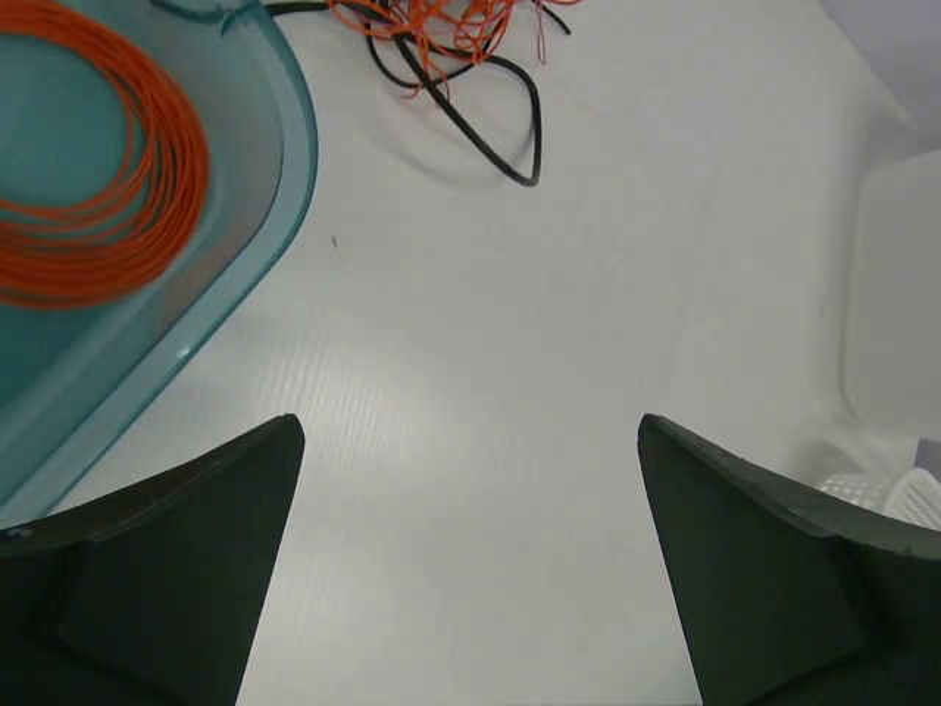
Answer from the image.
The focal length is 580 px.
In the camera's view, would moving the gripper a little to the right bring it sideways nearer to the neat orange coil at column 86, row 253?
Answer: No
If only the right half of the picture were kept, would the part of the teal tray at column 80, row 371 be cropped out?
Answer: Yes
